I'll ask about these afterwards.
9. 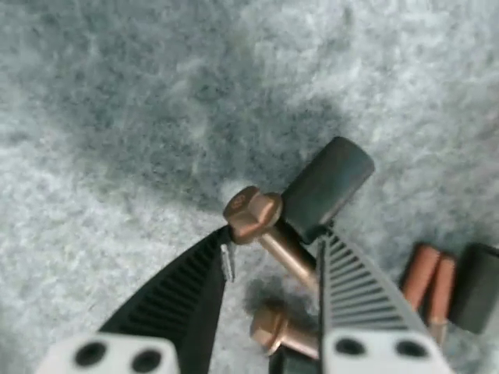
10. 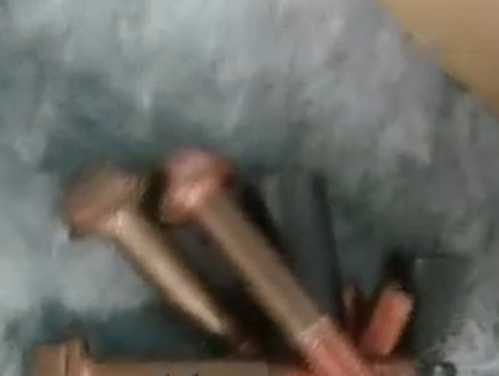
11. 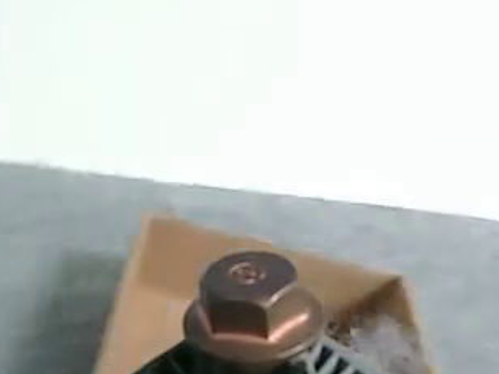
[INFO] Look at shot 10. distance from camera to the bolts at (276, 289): 6 inches
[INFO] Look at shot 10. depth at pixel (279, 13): 7 inches
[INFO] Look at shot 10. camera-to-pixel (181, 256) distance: 6 inches
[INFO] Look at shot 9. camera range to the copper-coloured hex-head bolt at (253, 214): 4 inches
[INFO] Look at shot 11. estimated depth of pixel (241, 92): 21 inches
